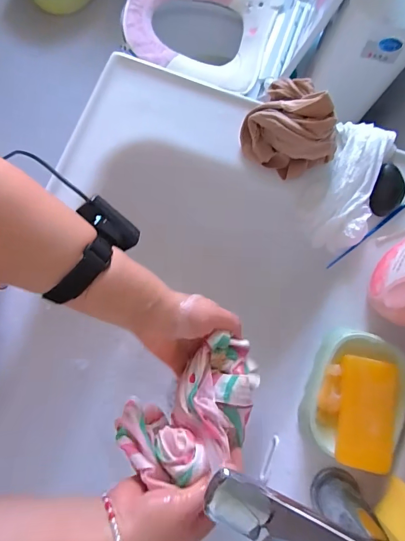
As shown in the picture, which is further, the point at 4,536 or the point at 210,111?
the point at 210,111

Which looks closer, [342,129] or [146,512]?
[146,512]

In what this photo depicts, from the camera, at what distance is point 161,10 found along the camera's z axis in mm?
1054

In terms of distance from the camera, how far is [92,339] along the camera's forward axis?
528 millimetres

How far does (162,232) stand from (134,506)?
32.7 cm

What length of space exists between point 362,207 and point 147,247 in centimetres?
29.3

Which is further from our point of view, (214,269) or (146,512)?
(214,269)

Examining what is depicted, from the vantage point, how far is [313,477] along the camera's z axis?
42.3 cm

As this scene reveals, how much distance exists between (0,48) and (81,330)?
1.67m

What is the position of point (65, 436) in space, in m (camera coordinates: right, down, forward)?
(-0.194, 0.231, 0.531)

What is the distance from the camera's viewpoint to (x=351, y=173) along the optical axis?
43.6cm

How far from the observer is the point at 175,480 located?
14.70 inches

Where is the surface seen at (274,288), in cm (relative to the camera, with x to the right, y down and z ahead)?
(10.4, 2.3, 55.2)

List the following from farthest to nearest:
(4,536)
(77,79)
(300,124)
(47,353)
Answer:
(77,79), (47,353), (300,124), (4,536)

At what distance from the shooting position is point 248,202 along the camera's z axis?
49.5 cm

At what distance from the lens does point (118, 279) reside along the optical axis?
354 mm

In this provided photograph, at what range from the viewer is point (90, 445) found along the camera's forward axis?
0.53 metres

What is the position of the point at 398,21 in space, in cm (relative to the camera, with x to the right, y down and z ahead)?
(32.2, -41.2, 58.7)

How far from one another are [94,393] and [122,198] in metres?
0.29

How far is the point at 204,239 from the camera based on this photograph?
0.55 m

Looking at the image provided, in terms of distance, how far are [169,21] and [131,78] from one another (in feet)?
2.69

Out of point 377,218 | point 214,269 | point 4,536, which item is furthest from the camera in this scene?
point 214,269

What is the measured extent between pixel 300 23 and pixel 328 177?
774 millimetres
